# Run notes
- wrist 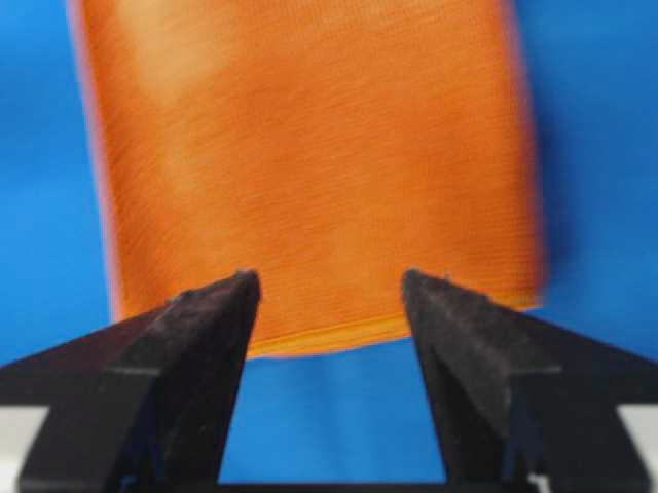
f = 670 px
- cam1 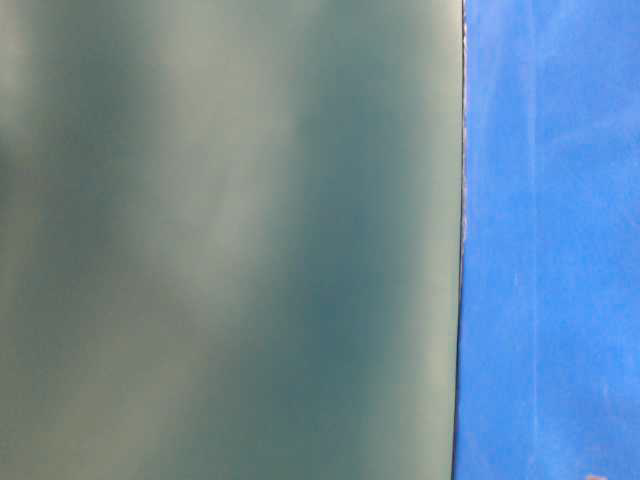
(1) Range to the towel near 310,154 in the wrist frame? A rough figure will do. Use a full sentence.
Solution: The distance between the lens and the towel near 310,154 in the wrist frame is 23 cm.
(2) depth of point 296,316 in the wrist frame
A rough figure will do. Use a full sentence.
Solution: The range from the camera to point 296,316 in the wrist frame is 22 cm.
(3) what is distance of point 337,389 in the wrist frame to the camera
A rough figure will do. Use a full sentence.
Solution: From where the picture was taken, point 337,389 in the wrist frame is about 23 cm away.
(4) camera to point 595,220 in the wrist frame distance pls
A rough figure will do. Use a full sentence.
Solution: The estimated depth of point 595,220 in the wrist frame from the camera is 21 cm.
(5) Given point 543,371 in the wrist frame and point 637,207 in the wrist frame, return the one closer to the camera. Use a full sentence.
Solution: Comparing how far point 543,371 in the wrist frame and point 637,207 in the wrist frame are from the camera, the nearer is point 543,371 in the wrist frame.
